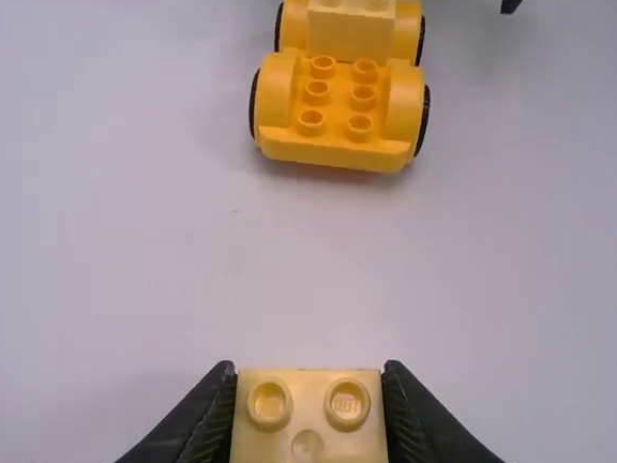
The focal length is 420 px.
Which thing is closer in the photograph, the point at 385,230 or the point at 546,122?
the point at 385,230

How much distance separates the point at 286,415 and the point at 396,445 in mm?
23

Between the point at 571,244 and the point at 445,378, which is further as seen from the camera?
the point at 571,244

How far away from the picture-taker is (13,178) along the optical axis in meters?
0.15

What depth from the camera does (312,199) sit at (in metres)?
0.15

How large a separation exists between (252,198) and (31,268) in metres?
0.07

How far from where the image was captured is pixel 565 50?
0.21 metres

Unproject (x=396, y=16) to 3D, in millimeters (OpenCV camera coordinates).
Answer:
(34, -82, 160)

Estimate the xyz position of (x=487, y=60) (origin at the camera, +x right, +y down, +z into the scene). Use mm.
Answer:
(88, -83, 203)

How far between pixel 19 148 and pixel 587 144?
0.23 metres

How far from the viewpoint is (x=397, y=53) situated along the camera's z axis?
163mm

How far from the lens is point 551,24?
225mm

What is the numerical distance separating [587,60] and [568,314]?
0.483 feet

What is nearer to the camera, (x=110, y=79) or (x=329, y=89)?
(x=329, y=89)

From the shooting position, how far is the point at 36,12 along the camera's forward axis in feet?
0.71

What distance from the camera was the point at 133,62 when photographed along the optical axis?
19.3cm

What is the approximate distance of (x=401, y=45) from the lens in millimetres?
162

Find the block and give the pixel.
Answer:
[309, 442]
